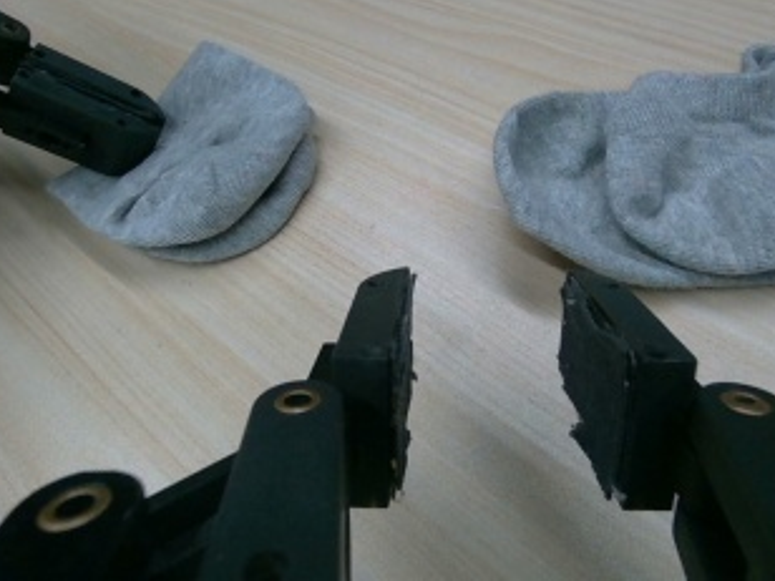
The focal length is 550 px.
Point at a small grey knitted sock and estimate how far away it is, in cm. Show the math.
Position in the image: (189, 210)
Opposite edges: (126, 243), (295, 85)
Size in pixels = √((295 − 126)² + (243 − 85)²) = 231 px
True size ≈ 7.4 cm
Depth = focal length × true size / size in pixels = 550 × 7.4 / 231 = 17.6 cm
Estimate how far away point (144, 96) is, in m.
0.190
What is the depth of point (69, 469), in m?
0.139
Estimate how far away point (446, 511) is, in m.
0.124
